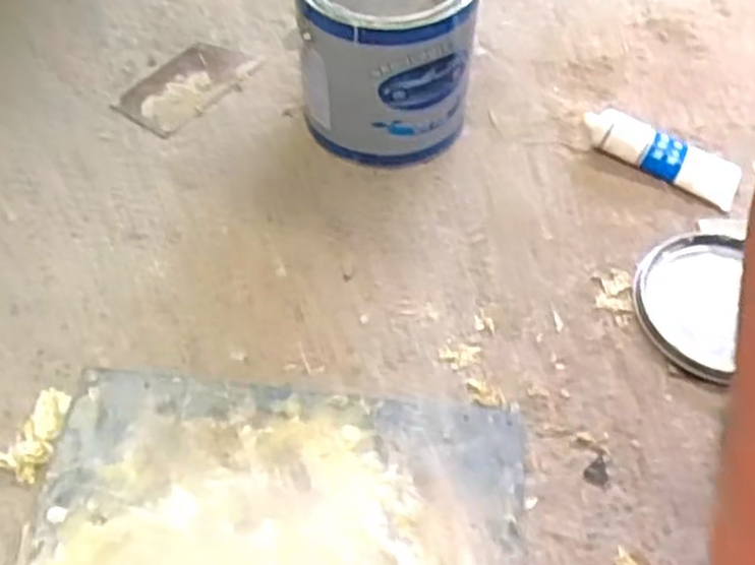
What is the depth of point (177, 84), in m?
0.803
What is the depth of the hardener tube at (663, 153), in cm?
75.0
